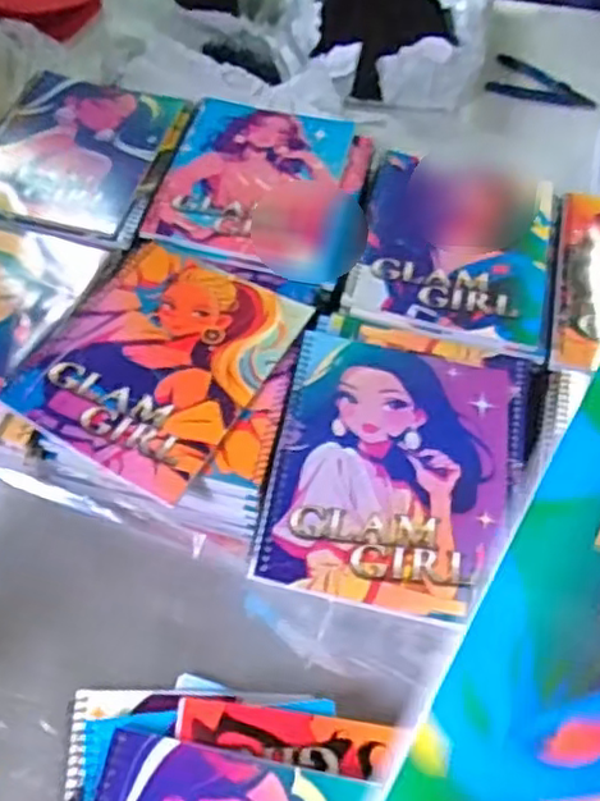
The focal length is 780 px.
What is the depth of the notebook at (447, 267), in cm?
64.2
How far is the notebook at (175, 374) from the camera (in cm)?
56.4
